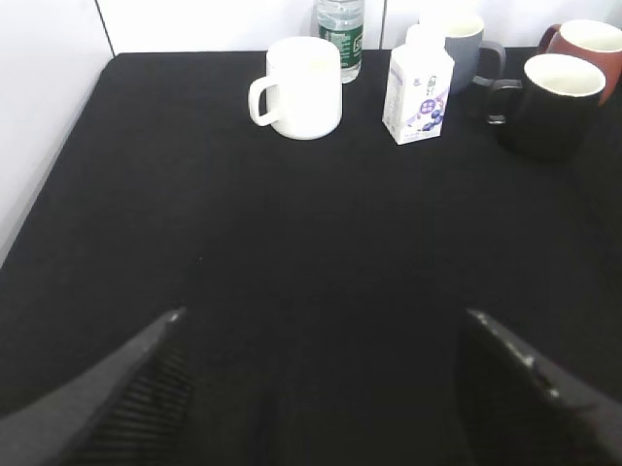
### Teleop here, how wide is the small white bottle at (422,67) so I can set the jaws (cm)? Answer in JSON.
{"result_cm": 6.2}

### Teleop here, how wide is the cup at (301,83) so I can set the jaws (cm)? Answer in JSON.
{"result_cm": 10.2}

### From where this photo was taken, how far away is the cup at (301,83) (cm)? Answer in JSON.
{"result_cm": 49.5}

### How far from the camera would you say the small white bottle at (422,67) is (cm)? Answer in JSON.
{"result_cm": 46.9}

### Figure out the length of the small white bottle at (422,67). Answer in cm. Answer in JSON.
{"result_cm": 11.7}

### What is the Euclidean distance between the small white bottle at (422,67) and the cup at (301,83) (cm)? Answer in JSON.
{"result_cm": 12.1}

